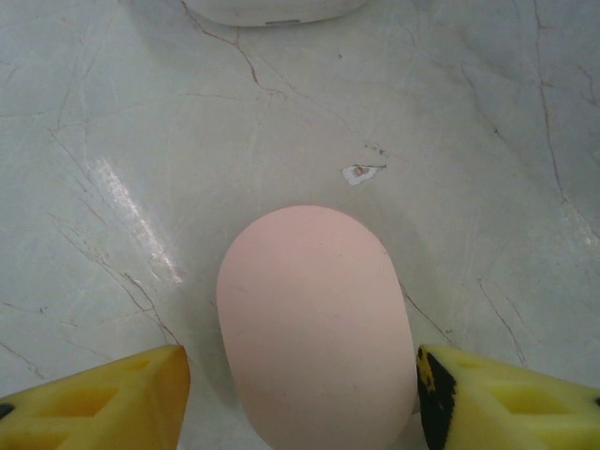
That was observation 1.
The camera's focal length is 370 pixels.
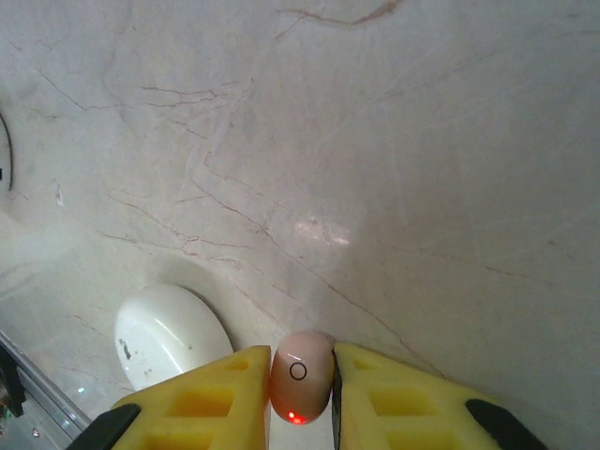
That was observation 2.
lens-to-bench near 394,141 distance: 2.8 in
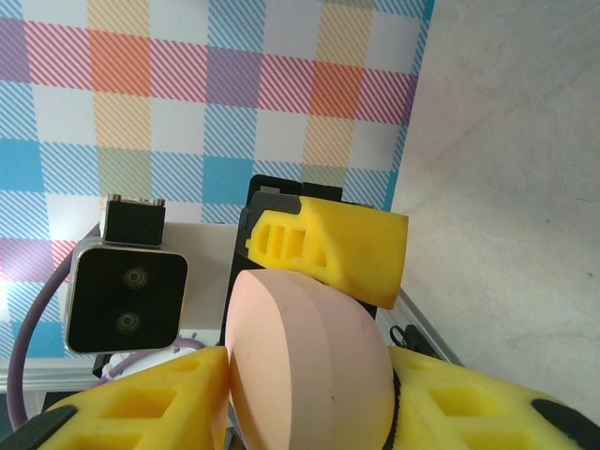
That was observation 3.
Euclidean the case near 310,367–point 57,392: 35.3 in
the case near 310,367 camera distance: 2.6 in
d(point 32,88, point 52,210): 7.8 in
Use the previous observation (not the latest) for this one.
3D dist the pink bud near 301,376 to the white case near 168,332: 1.8 in
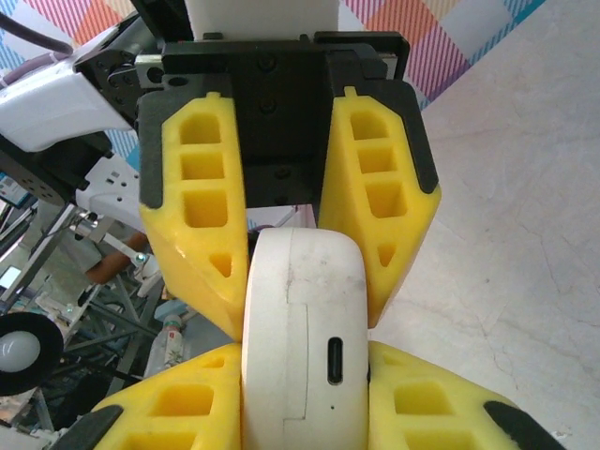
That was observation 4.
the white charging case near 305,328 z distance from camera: 2.8 in
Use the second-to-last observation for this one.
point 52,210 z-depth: 25.0 in
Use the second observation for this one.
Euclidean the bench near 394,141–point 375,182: 0.4 in
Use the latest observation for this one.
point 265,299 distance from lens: 2.9 in
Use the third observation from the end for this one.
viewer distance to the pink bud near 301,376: 3.2 in
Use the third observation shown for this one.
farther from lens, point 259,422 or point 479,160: Point 479,160
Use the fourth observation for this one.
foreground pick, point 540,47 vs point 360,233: Point 360,233
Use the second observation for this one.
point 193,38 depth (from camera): 3.6 in
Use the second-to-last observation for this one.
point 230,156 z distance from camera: 25.4 in
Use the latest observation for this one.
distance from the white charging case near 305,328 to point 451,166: 18.6 in
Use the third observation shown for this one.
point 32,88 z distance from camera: 22.3 in
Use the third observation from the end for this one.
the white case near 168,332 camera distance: 4.3 in
